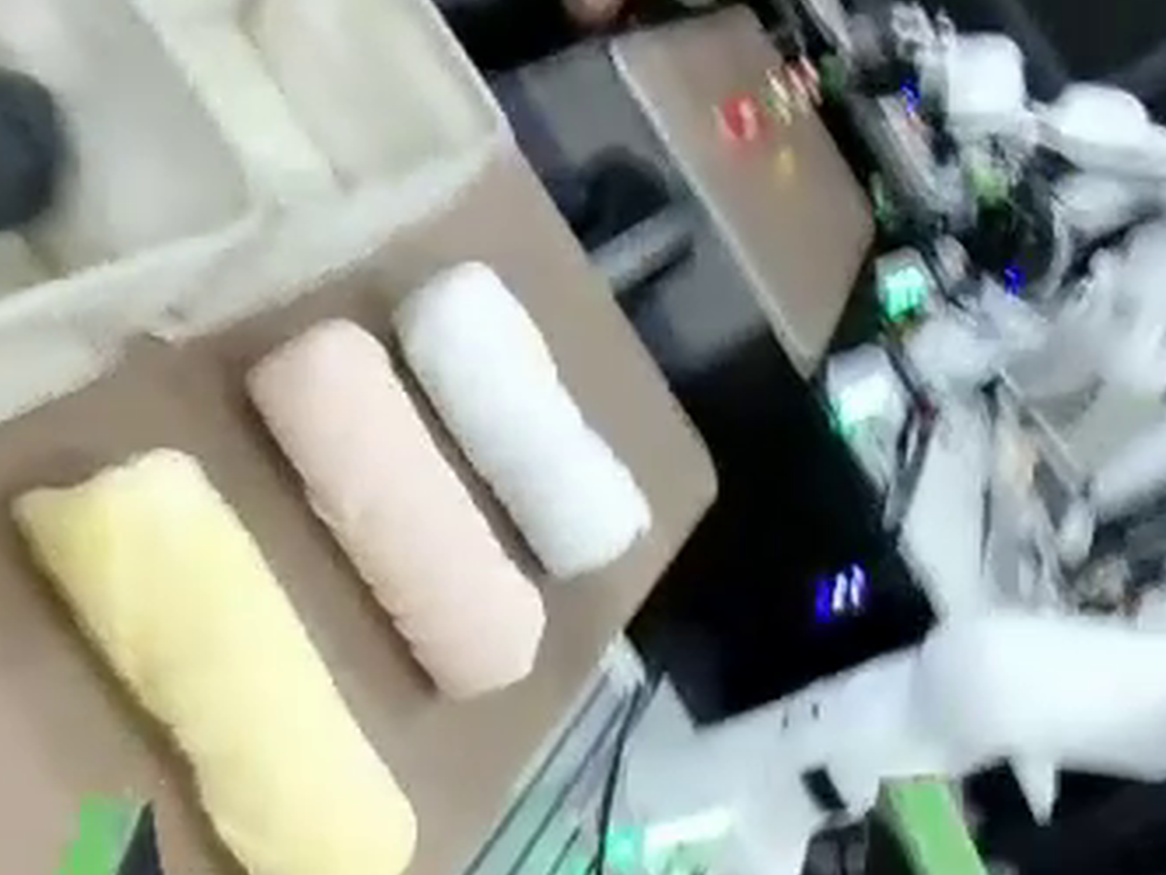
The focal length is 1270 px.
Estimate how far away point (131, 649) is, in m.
0.512
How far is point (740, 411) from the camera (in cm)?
210.8
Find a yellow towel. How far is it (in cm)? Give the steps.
Pixel: (162, 572)
Endpoints: (164, 719), (301, 628)
Apparent size = √((301 - 164)² + (719 - 628)²) = 164 px
Actual size ≈ 7.1 cm
Depth = focal length × actual size / apparent size = 1270 × 7.1 / 164 = 55.0 cm
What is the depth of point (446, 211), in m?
0.966
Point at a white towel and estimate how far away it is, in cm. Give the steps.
Pixel: (474, 344)
Endpoints: (429, 281), (609, 561)
Apparent size = √((609 - 429)² + (561 - 281)²) = 333 px
Actual size ≈ 21.4 cm
Depth = focal length × actual size / apparent size = 1270 × 21.4 / 333 = 81.6 cm
